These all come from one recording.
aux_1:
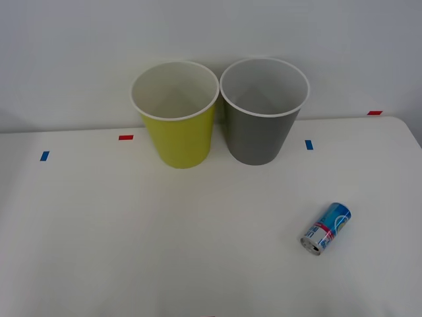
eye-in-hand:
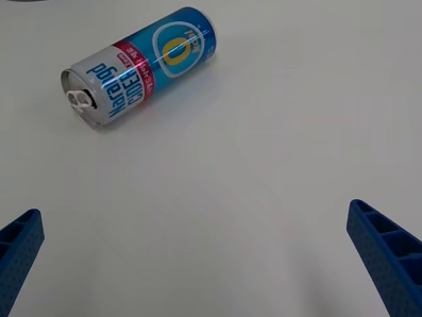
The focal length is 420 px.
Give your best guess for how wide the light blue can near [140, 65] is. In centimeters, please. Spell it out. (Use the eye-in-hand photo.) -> five centimetres
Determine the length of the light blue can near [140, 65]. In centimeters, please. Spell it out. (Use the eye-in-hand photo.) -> fourteen centimetres
